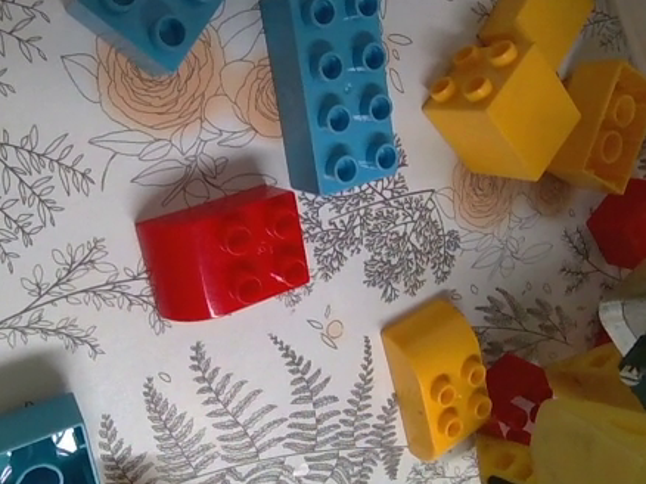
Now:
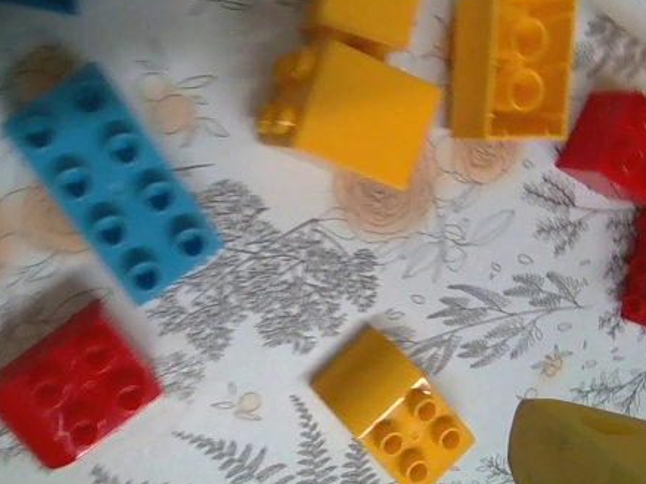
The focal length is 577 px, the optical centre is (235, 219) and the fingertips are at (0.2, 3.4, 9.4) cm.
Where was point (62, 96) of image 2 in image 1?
out of view
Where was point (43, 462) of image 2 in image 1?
[162, 319]
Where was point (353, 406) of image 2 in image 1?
[425, 353]
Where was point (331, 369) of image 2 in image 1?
[402, 323]
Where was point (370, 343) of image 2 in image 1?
[439, 310]
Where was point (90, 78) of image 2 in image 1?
out of view
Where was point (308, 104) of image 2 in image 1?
[504, 85]
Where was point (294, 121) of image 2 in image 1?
[489, 94]
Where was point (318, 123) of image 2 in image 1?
[507, 102]
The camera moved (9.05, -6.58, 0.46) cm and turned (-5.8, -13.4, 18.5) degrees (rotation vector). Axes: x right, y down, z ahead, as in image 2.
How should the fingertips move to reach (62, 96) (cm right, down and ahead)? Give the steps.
In image 1: out of view, so can't triangulate
Depth by eye ≈ 15.1 cm
Right of the camera = (x − centre x) × depth ÷ focal length = (62 − 235) × 15.1 ÷ 577 = -4.5 cm
Down from the camera = (y − centre y) × depth ÷ focal length = (96 − 219) × 15.1 ÷ 577 = -3.2 cm
From the fingertips = (right, down, depth) − fingertips = (-4.5, -3.2, 15.1) − (0.2, 3.4, 9.4) = (-4.7, -6.6, 5.7) cm
Would the fingertips close on that exact spot? no
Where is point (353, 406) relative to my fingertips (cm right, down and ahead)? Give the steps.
In image 1: (425, 353)
Lens distortion: small
With the camera's turn undone = (425, 353) rotated by (5.8, 13.4, -18.5) degrees = (613, 209)
Shift in x = 613 − 353 = 260 px
Pixels from centre = 613 − 235 = 378 px
Depth = (focal length × move right − pixels from centre × move ahead) ÷ shift = (577 × 9.05 − 378 × 0.46) ÷ 260 = (5221.85 − 173.88) ÷ 260 = 5047.97 ÷ 260 = 19.4 cm
Right of the camera = (x − centre x) × depth ÷ focal length = (353 − 235) × 19.4 ÷ 577 = 4.0 cm
Down from the camera = (y − centre y) × depth ÷ focal length = (406 − 219) × 19.4 ÷ 577 = 6.3 cm
From the fingertips = (right, down, depth) − fingertips = (4.0, 6.3, 19.4) − (0.2, 3.4, 9.4) = (3.8, 2.9, 10.0) cm
Would the fingertips close on that exact spot? no
